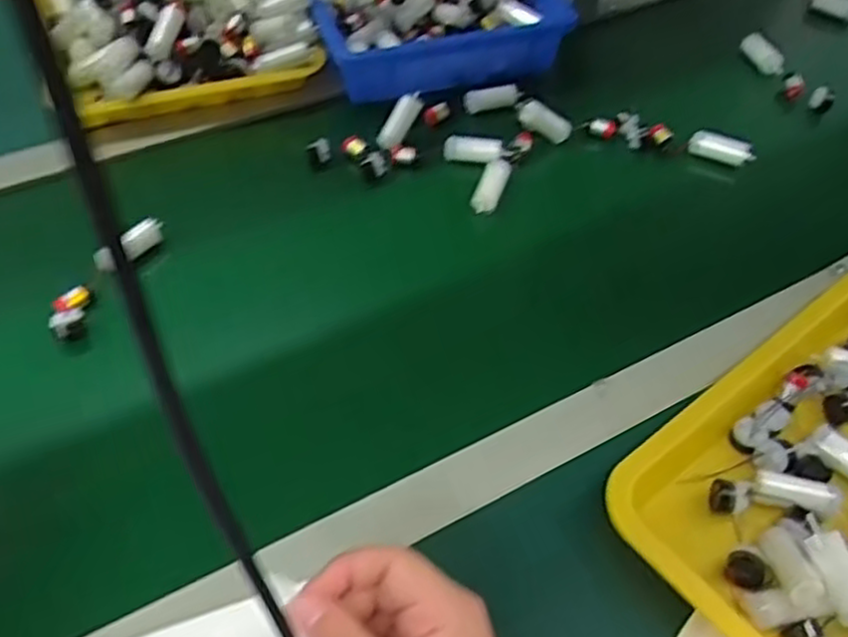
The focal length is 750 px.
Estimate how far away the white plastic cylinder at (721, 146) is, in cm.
70.7
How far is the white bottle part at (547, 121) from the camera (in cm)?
70.5
